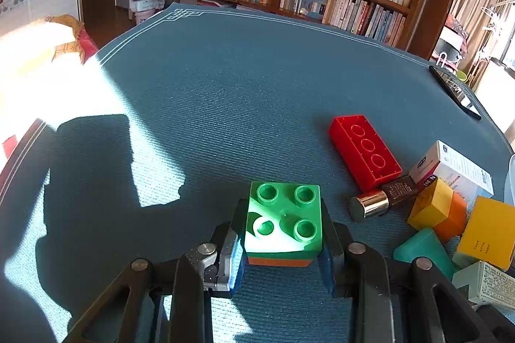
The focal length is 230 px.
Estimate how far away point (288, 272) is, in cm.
11.5
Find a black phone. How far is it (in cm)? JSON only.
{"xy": [445, 80], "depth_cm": 37.5}
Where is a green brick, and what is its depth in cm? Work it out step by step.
Pixel: (283, 221)
Edges: (247, 218), (321, 223)
Span in pixels = √((321 - 247)² + (223 - 218)²) = 74 px
Physical span ≈ 3.1 cm
Distance = focal length · physical span / span in pixels = 230 · 3.1 / 74 = 9.6 cm
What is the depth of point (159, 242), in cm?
11.1
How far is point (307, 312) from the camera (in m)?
0.100
